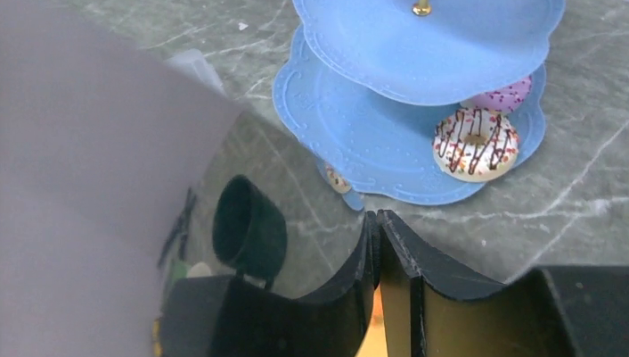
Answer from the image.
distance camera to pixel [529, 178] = 13.2 inches
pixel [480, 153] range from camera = 11.9 inches
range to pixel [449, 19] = 11.5 inches
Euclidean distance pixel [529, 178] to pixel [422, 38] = 6.4 inches
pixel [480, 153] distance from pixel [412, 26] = 4.5 inches
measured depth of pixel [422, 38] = 11.3 inches
